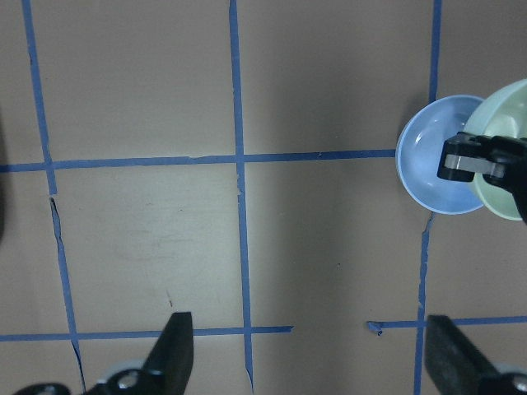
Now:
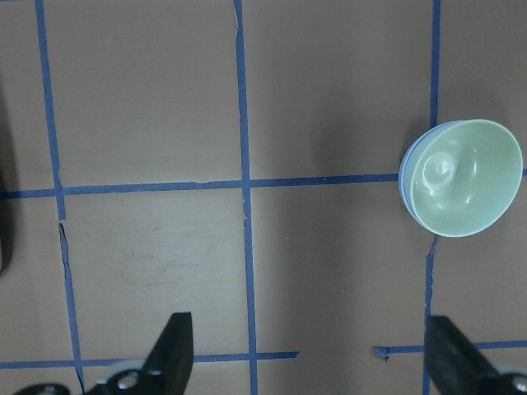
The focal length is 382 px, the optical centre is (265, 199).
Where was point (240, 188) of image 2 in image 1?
[233, 163]
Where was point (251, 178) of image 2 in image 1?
[245, 153]
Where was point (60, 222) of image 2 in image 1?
[51, 197]
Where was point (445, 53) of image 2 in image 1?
[448, 24]
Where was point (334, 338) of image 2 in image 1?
[328, 313]
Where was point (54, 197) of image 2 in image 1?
[44, 171]
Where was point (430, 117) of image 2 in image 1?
[429, 91]
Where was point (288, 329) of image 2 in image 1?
[282, 304]
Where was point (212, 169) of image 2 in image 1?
[206, 143]
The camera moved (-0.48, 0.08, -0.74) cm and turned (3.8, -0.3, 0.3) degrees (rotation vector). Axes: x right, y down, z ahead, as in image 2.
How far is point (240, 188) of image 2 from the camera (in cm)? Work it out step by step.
In image 1: (233, 163)
Lens distortion: small
Without the rotation = (233, 163) rotated by (-3.8, 0.3, -0.3) degrees = (235, 189)
Shift in x = 235 − 240 = -5 px, too small to triangulate
Estimated depth ≈ 49.7 cm
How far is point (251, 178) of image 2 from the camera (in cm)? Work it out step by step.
In image 1: (245, 153)
Lens distortion: small
Without the rotation = (245, 153) rotated by (-3.8, 0.3, -0.3) degrees = (247, 179)
Shift in x = 247 − 251 = -4 px, too small to triangulate
Estimated depth ≈ 49.5 cm
